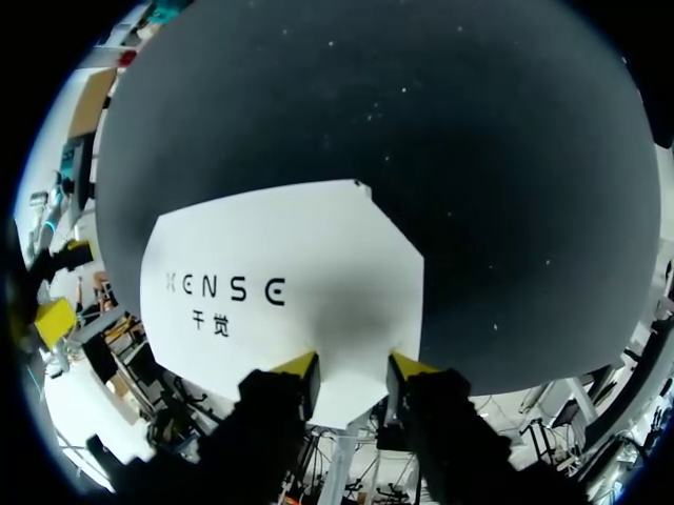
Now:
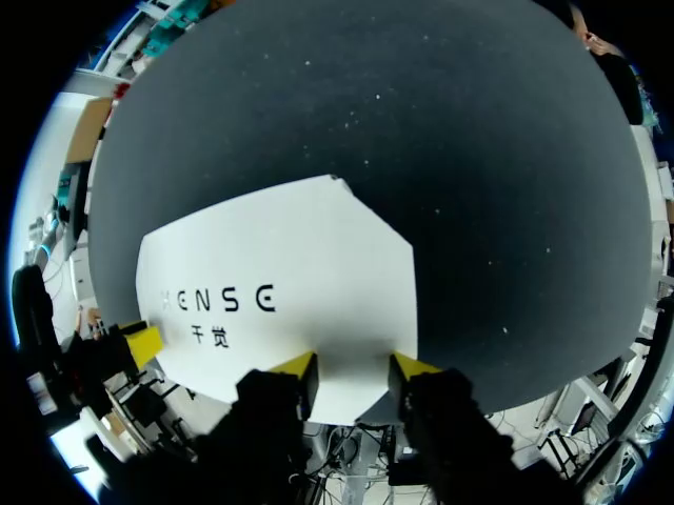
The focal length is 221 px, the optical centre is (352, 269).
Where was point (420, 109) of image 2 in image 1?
[446, 107]
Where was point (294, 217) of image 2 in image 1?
[315, 217]
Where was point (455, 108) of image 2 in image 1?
[482, 110]
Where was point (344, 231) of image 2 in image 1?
[363, 235]
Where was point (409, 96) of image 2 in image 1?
[436, 91]
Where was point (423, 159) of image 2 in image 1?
[444, 160]
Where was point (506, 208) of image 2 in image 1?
[517, 218]
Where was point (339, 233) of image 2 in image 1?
[358, 236]
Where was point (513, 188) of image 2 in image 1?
[527, 199]
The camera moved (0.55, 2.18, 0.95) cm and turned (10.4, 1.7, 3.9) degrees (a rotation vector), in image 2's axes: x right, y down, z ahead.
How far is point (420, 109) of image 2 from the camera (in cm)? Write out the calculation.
Same point in image 1: (446, 107)
Lens distortion: too large to triangulate
Estimated depth ~ 12.5 cm
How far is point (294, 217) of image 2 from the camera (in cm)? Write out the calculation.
Same point in image 1: (315, 217)
Lens distortion: small
With the camera's turn undone = (315, 217) rotated by (-10.4, -1.7, -3.9) degrees = (307, 261)
Parallax in y = 261 - 217 = 44 px
Pixels from centre = 261 - 269 = -8 px
Depth = (focal length * move down - pixels from centre * move ahead) / parallax = (221 * 2.18 - (-8) * 0.95) / 44 = (481.78 - (-7.6)) / 44 = 489.38 / 44 = 11.1 cm
